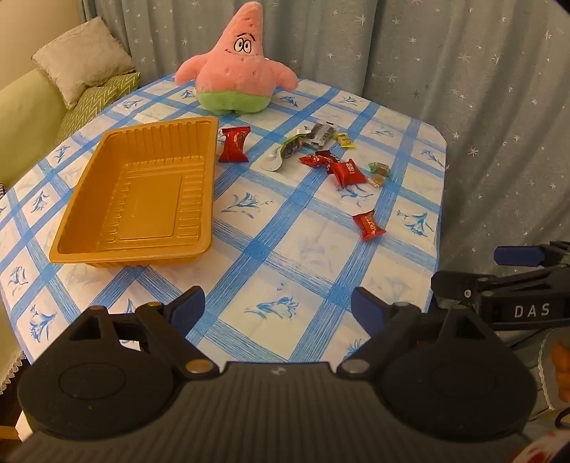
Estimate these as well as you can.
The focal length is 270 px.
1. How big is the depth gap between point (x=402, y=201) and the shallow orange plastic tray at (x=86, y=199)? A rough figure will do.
About 3 inches.
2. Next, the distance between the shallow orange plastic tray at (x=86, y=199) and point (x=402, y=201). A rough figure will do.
About 19 inches.
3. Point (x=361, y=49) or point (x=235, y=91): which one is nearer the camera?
Point (x=235, y=91).
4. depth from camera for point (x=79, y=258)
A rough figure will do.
About 9 inches.
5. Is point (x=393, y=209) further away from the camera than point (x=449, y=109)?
Nope.
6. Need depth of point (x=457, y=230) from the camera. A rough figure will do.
About 32 inches.
